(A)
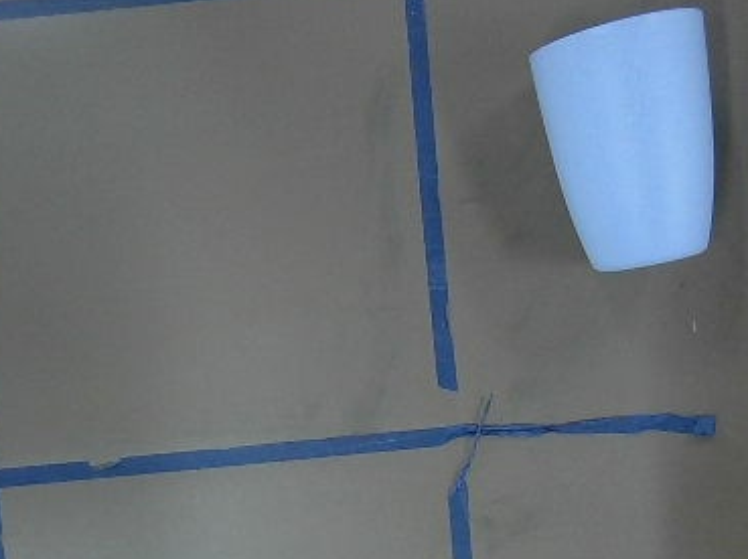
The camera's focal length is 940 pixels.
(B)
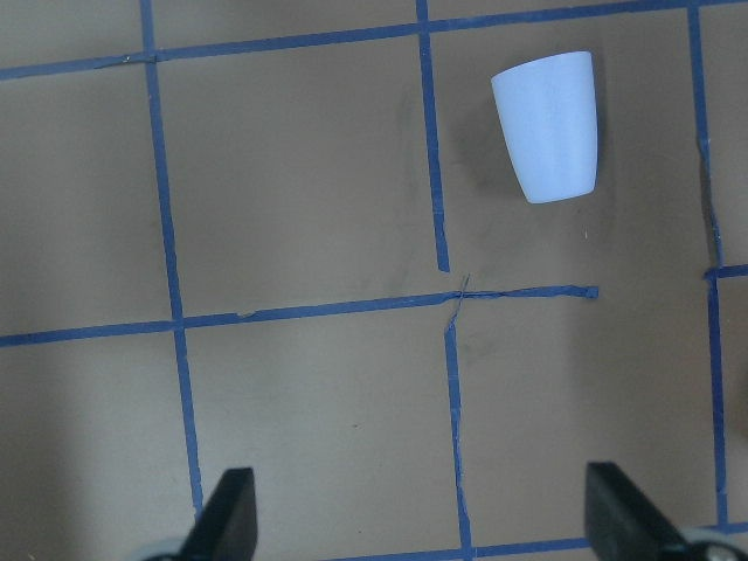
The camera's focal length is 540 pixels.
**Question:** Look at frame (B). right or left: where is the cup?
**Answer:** right

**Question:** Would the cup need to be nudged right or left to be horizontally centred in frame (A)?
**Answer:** left

